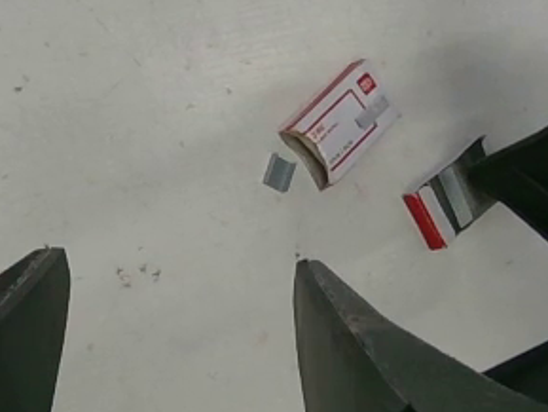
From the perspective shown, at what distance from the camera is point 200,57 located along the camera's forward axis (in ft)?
1.235

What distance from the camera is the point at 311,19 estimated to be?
415 mm

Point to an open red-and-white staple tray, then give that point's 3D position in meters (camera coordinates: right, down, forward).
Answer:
(440, 209), at (0.096, 0.002, 0.444)

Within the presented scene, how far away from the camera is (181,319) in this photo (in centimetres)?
36.1

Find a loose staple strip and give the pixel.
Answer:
[279, 171]

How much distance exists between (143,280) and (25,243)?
5.9 cm

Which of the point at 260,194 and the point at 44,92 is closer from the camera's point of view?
the point at 44,92

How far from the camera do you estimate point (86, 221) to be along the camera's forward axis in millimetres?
339

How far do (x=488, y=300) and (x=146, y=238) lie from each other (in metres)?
0.226

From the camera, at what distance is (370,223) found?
426mm

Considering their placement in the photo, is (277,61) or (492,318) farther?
(492,318)

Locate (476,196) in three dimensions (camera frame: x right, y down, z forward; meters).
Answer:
(0.121, -0.006, 0.462)

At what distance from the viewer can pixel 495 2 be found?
0.493 metres

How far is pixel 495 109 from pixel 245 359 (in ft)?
0.766

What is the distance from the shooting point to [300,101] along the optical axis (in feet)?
1.336

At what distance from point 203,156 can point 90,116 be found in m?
0.061

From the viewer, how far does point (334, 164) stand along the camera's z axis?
1.318 ft

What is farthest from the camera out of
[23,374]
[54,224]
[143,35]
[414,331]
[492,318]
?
[492,318]

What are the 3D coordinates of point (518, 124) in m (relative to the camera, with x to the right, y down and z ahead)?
(0.156, -0.053, 0.494)
